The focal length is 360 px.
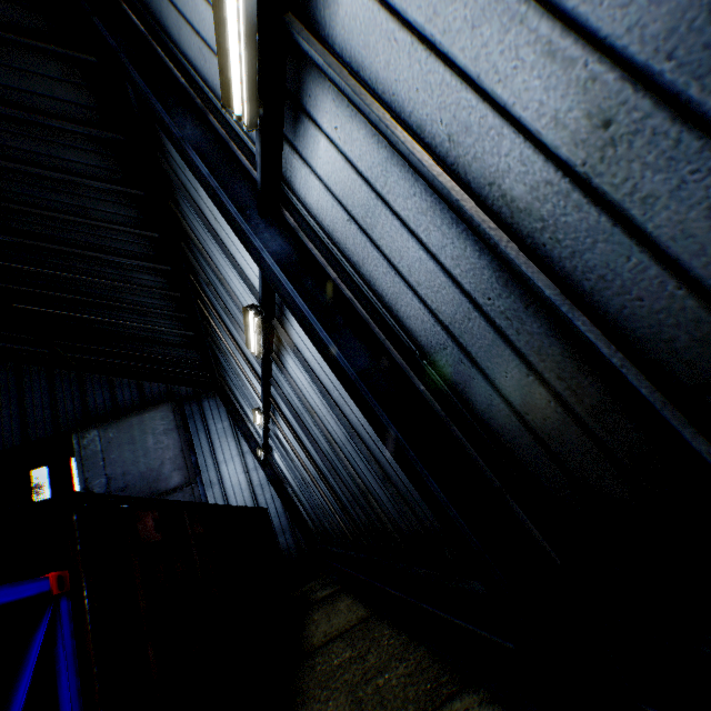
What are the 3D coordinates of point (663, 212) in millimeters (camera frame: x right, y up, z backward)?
(1306, 605, -1506)

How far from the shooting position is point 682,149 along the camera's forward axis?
1375 millimetres

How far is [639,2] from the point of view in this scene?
1291 millimetres

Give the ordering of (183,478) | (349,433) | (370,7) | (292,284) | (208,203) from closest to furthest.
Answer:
(370,7)
(292,284)
(349,433)
(208,203)
(183,478)

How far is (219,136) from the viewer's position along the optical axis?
4.59 meters

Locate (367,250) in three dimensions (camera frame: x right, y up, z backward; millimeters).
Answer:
(109, 978, -3311)

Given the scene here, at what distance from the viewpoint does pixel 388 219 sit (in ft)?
9.47

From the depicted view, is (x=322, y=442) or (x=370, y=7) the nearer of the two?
(x=370, y=7)

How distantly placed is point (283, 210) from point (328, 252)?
876 mm

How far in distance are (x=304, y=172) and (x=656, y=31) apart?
2830mm

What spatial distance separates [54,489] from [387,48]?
21.4 meters

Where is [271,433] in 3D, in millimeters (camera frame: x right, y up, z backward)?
(-3253, -3038, -13789)

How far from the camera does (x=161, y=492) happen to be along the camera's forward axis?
1661 cm

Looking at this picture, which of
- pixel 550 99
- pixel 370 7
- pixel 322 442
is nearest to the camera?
pixel 550 99

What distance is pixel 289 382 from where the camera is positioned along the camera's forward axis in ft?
24.8

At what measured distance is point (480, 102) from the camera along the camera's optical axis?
1894 mm

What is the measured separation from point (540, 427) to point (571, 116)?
1938mm

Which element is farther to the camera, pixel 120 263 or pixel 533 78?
pixel 120 263

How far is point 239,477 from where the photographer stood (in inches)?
712

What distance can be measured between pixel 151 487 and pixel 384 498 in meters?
14.8

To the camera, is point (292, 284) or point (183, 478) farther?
point (183, 478)

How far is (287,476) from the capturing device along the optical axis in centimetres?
1603

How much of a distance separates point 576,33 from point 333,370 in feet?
9.62
